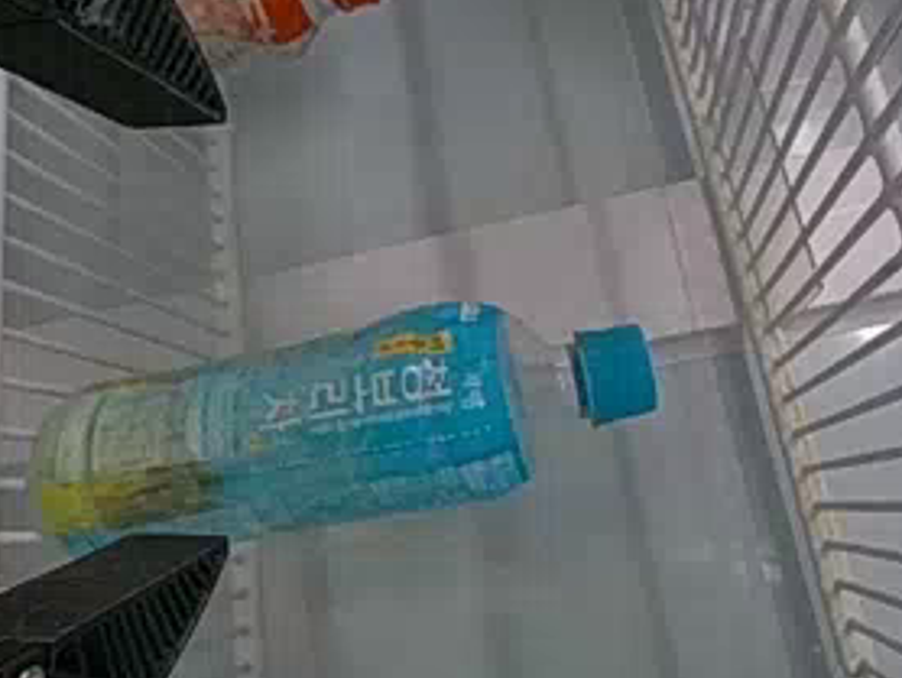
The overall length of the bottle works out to 20.3 centimetres.
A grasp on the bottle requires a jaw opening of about 5.9 centimetres.
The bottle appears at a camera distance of 21.4 centimetres.
